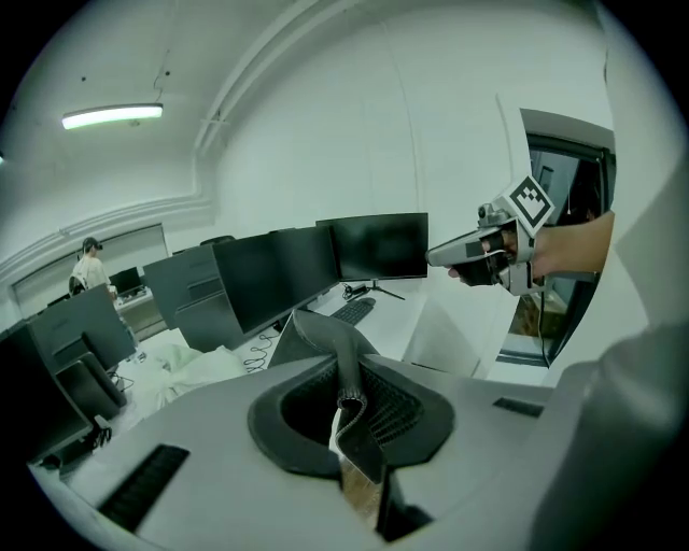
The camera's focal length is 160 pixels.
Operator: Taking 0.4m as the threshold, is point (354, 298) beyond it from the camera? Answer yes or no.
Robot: yes
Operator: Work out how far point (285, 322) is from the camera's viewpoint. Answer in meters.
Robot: 0.703
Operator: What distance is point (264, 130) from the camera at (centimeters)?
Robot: 131.4
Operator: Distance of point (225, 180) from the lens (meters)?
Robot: 2.107
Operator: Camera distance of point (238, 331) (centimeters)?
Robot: 58.8
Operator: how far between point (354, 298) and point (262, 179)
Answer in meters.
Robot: 1.662
